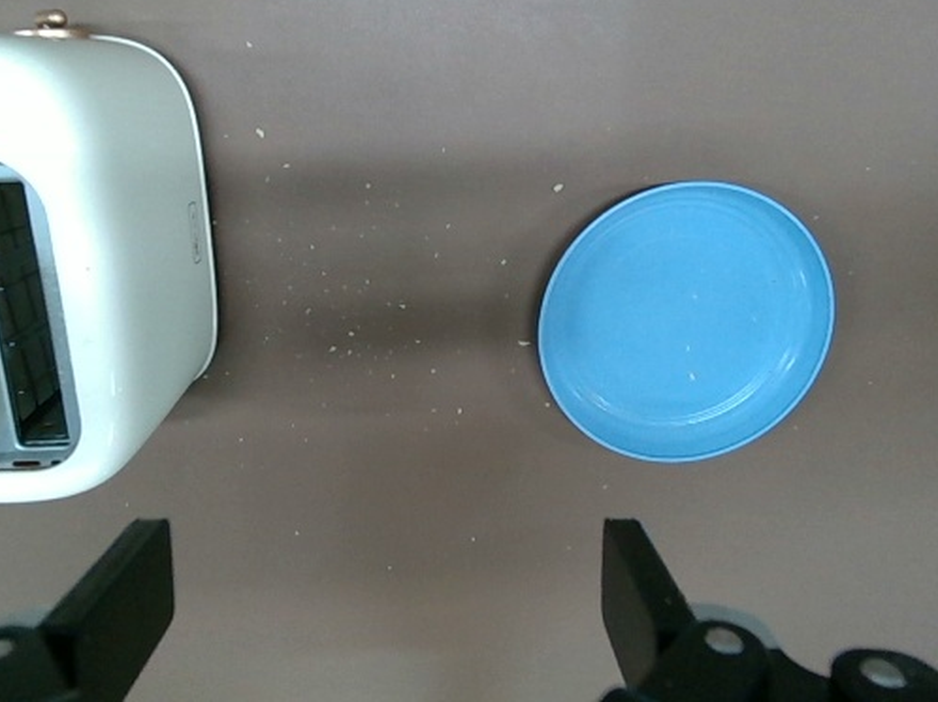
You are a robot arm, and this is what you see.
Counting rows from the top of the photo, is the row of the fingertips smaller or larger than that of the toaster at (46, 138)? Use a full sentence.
The row number is larger for the fingertips.

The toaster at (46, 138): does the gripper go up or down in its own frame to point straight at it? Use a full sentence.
In the tool frame, the vertical direction toward the toaster at (46, 138) is up.

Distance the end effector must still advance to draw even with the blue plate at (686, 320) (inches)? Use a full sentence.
The remaining forward travel before the fingers are even with the blue plate at (686, 320) is 13.3 inches.

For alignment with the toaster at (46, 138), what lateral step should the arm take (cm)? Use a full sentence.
The left/right gap between the gripper fingers and the toaster at (46, 138) measures 15.6 centimeters to the left.

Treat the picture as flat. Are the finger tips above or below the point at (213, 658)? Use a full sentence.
In the picture, the finger tips are above the point at (213, 658).

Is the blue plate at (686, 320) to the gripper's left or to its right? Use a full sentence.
From the hand's current position, the blue plate at (686, 320) is to the right.

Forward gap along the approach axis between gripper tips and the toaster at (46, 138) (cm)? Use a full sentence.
The fingertips would draw even with the toaster at (46, 138) after a forward move of 15.3 centimeters.

